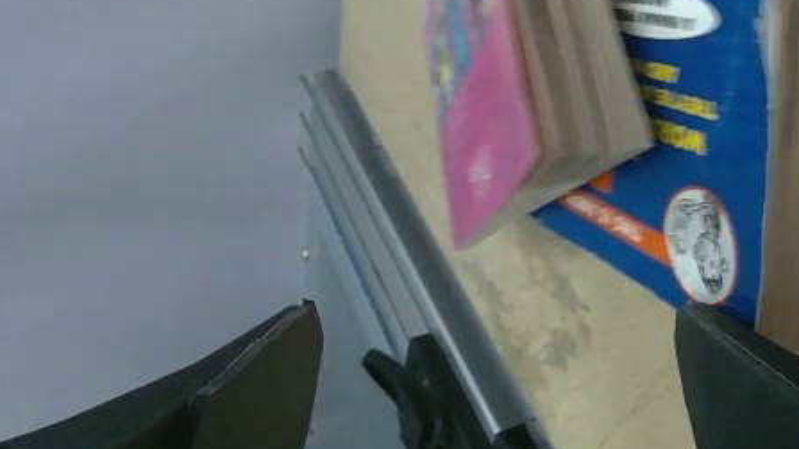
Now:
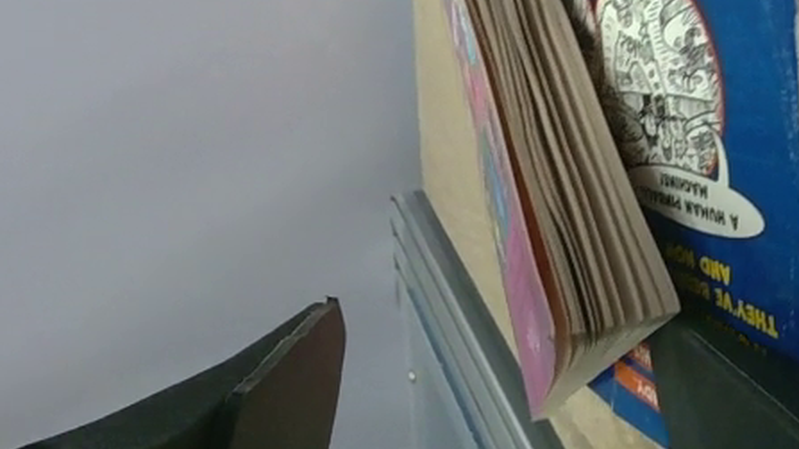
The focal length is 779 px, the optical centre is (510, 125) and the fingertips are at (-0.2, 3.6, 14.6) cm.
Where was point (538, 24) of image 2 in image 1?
out of view
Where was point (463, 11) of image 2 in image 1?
out of view
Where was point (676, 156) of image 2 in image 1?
out of view
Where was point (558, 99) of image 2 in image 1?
out of view
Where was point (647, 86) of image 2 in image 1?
out of view
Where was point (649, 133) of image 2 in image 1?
out of view
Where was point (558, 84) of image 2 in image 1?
out of view
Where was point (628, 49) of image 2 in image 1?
out of view
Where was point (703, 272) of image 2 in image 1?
[647, 76]
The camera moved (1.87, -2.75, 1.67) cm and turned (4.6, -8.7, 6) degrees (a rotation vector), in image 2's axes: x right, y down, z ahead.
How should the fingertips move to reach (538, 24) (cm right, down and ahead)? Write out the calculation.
Same point in image 1: out of view, so can't triangulate
Depth by eye ≈ 15.1 cm
Right of the camera = (x − centre x) × depth / focal length = (538 − 510) × 15.1 / 779 = 0.5 cm
Down from the camera = (y − centre y) × depth / focal length = (24 − 125) × 15.1 / 779 = -2.0 cm
Offset = (right, down, depth) − fingertips = (0.5, -2.0, 15.1) − (-0.2, 3.6, 14.6) = (0.7, -5.6, 0.5) cm
Between the fingers? no
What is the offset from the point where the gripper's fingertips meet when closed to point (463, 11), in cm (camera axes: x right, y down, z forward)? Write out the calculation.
Same point in image 1: out of view, so can't triangulate
Depth by eye ≈ 15.8 cm
Right of the camera = (x − centre x) × depth / focal length = (463 − 510) × 15.8 / 779 = -1.0 cm
Down from the camera = (y − centre y) × depth / focal length = (11 − 125) × 15.8 / 779 = -2.3 cm
Offset = (right, down, depth) − fingertips = (-1.0, -2.3, 15.8) − (-0.2, 3.6, 14.6) = (-0.8, -5.9, 1.2) cm
Between the fingers? no
